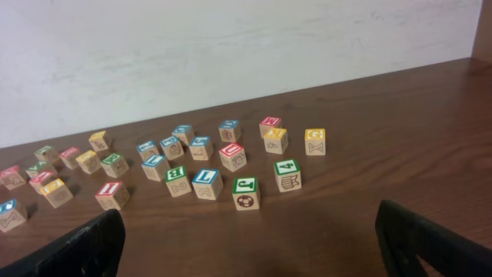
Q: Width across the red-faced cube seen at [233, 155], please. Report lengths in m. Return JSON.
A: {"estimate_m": 0.041}
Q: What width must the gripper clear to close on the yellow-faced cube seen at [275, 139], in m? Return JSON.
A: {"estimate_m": 0.039}
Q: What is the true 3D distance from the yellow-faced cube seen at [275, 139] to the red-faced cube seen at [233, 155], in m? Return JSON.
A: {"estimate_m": 0.072}
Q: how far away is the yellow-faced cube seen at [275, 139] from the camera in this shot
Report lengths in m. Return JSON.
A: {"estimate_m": 0.398}
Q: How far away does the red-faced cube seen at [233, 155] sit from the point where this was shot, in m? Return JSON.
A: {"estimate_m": 0.383}
